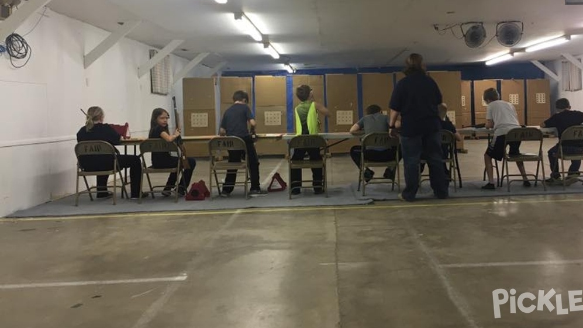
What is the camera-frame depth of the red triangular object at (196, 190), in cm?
596.1
